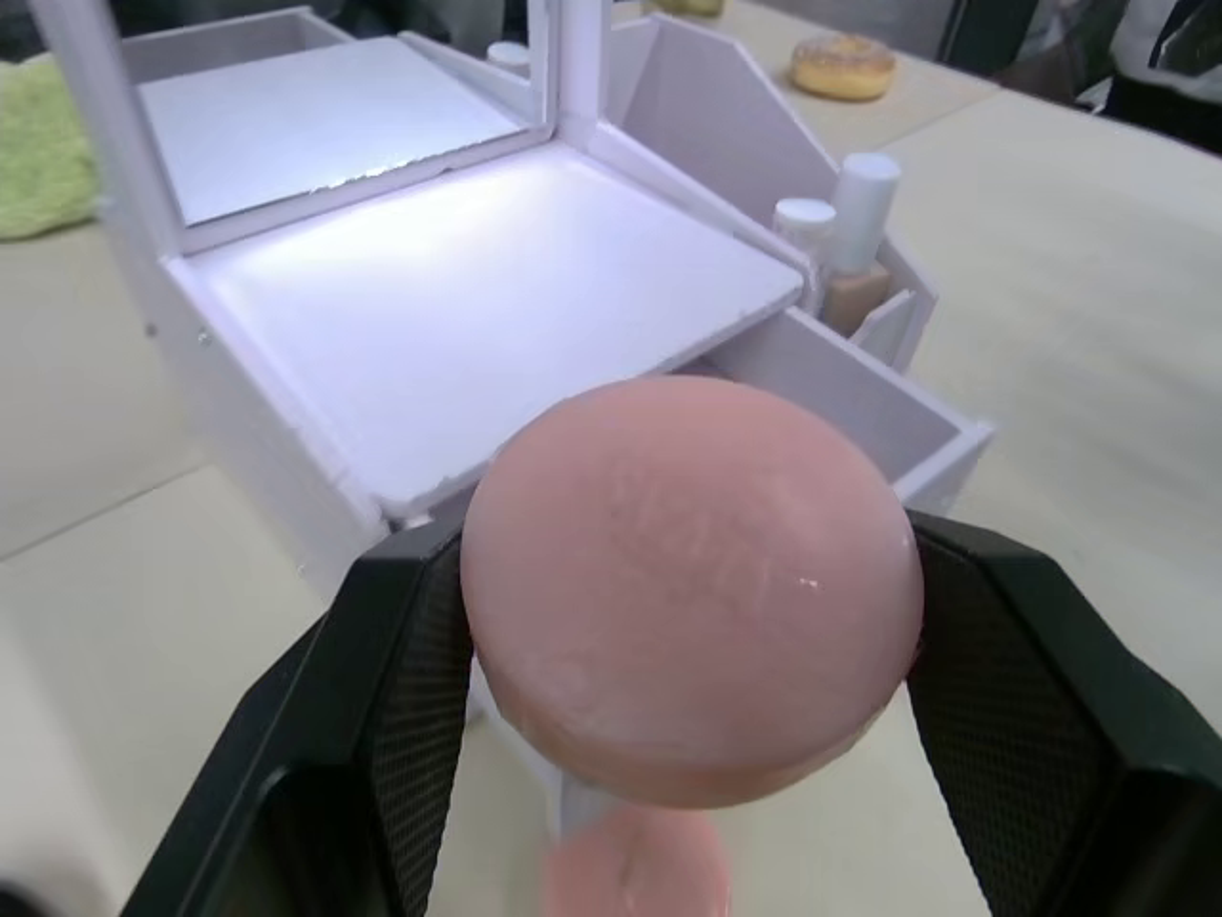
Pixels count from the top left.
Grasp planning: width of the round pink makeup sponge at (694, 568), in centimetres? 5.2
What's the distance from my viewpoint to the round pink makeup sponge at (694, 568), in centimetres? 8.2
